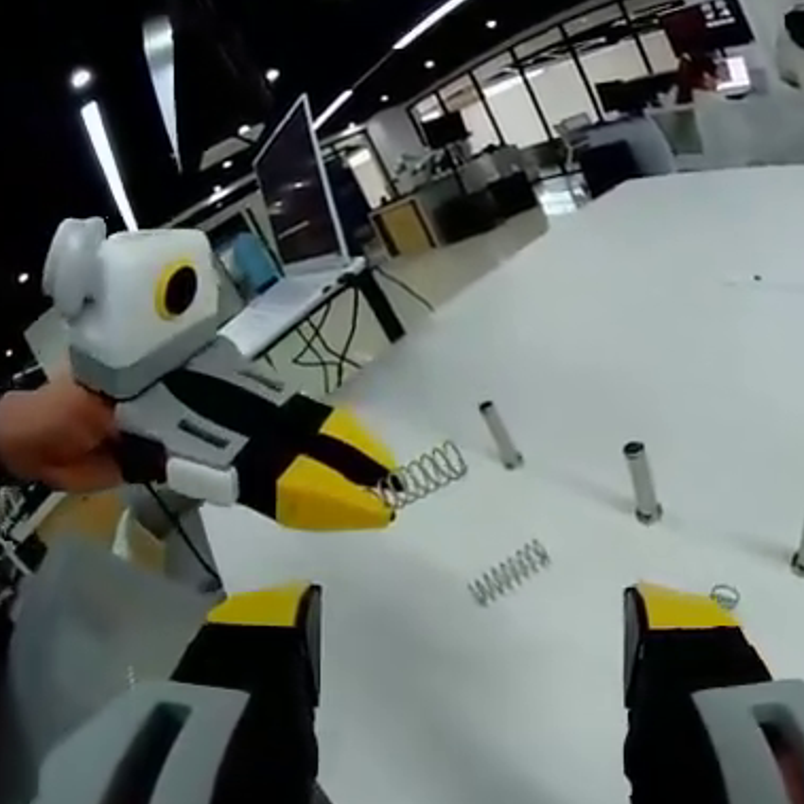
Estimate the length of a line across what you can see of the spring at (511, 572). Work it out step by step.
True size ~ 5.2 cm
Endpoints: (475, 597), (544, 550)
Size in the image = sqrt((544 - 475)**2 + (597 - 550)**2) = 83 px
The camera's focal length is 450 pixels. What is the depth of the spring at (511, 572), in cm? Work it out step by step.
Depth = focal length * true size / size in the image = 450 * 5.2 / 83 = 28.2 cm
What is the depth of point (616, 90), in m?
4.098
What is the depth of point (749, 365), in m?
0.315
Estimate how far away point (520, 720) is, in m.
0.183
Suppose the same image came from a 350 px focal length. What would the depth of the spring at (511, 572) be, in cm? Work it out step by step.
Depth = focal length * true size / size in the image = 350 * 5.2 / 83 = 21.9 cm
